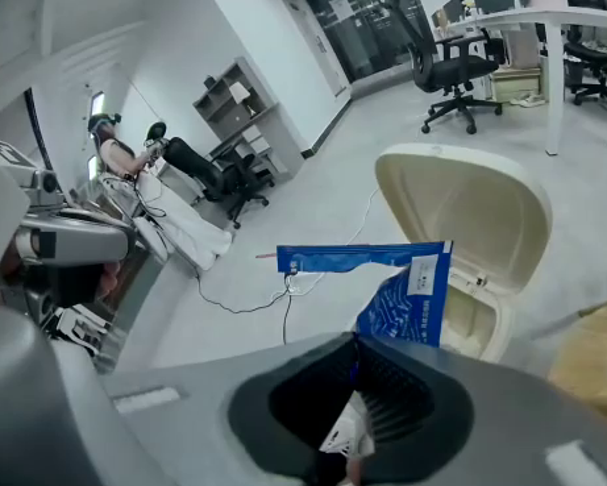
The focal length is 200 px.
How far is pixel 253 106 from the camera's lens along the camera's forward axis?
71.66 inches

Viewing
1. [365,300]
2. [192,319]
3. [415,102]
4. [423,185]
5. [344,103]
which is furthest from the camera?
[344,103]

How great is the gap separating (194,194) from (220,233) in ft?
5.71

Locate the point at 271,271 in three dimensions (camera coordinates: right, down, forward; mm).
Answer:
(-199, 179, 1261)

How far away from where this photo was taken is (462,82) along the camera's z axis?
76.4 cm

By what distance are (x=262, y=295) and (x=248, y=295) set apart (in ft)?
0.47

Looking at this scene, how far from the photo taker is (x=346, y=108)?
2959 mm

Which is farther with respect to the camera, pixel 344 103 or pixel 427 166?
pixel 344 103

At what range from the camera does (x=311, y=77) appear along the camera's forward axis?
7.487 ft

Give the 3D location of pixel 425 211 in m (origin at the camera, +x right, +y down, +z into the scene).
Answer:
(0.136, -0.036, 0.193)

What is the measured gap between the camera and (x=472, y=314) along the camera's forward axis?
320 millimetres

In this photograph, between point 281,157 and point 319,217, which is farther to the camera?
point 281,157

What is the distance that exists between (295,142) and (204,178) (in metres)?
1.03

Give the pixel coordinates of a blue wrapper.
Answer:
(406, 299)

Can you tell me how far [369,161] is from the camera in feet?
4.64

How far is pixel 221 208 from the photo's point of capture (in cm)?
252.2

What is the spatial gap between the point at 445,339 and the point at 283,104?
91.80 inches

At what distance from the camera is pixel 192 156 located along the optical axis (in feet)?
5.61
